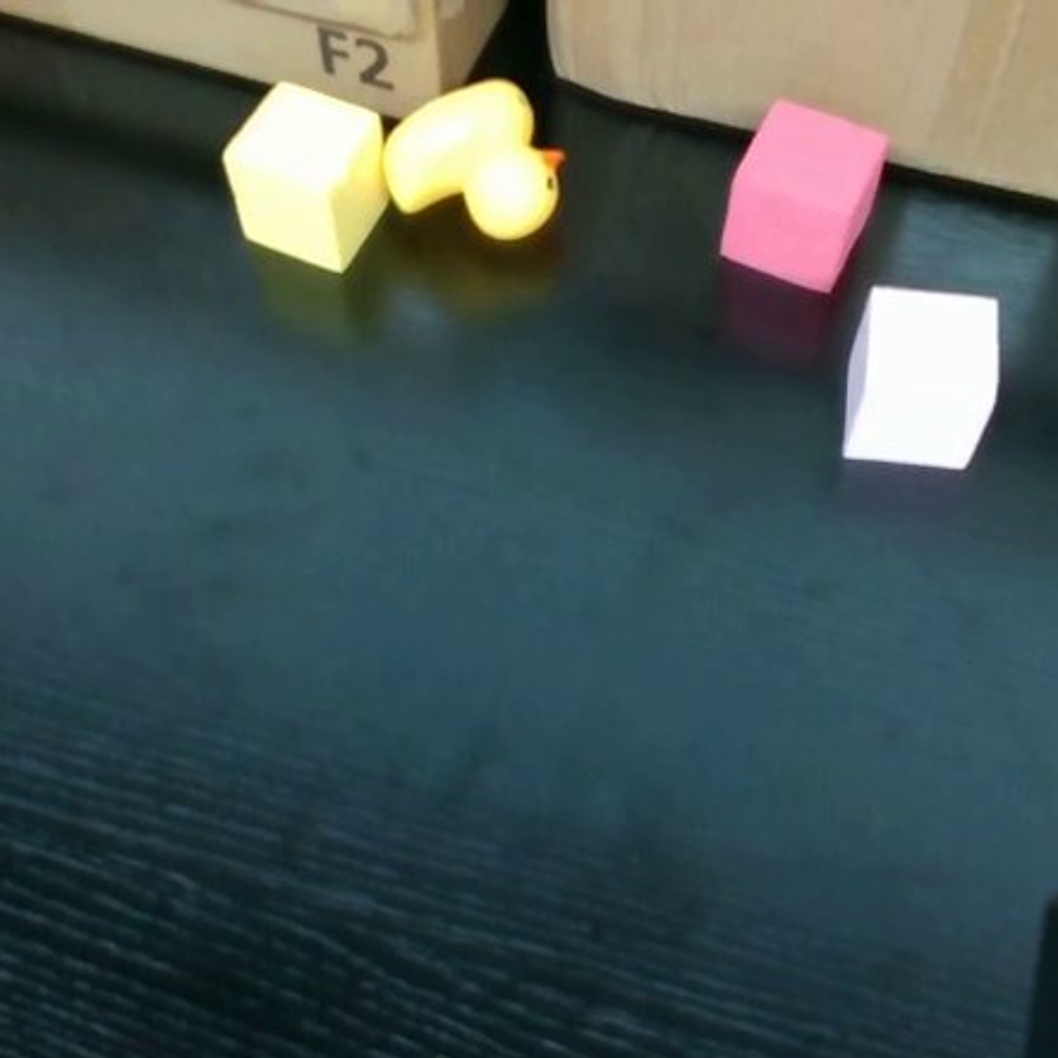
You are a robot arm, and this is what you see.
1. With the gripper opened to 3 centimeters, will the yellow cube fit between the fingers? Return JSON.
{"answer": false}
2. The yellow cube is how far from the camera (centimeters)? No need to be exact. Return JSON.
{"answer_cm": 44}
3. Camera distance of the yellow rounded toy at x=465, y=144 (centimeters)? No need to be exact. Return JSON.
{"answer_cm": 46}
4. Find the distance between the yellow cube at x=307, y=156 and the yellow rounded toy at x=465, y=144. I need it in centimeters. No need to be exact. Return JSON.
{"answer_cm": 5}
